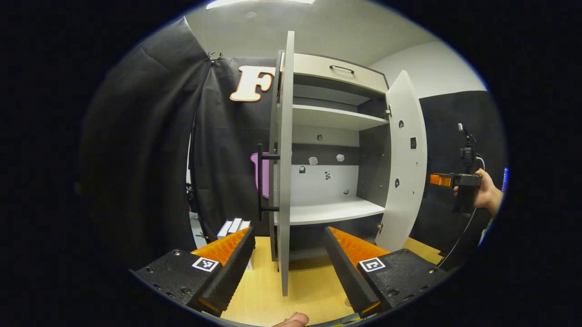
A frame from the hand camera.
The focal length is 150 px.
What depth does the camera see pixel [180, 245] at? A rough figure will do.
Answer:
53 cm
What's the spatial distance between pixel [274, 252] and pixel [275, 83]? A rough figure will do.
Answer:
72 cm
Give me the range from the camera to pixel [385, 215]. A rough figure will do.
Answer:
50 cm
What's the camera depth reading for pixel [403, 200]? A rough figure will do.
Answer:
41 cm
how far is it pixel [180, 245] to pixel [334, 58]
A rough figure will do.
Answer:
135 cm
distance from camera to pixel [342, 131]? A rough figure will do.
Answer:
76 cm
